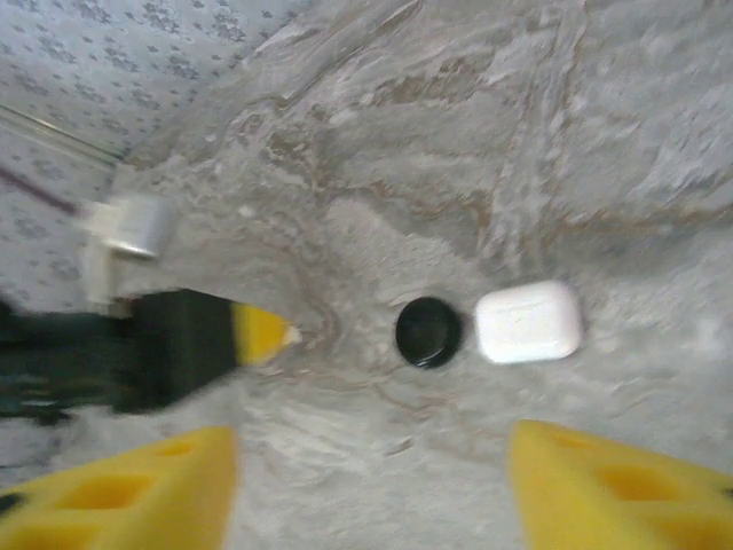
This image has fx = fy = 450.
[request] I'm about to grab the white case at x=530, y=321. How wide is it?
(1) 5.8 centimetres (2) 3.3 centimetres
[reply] 1
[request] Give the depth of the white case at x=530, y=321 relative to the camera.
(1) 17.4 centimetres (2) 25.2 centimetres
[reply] 2
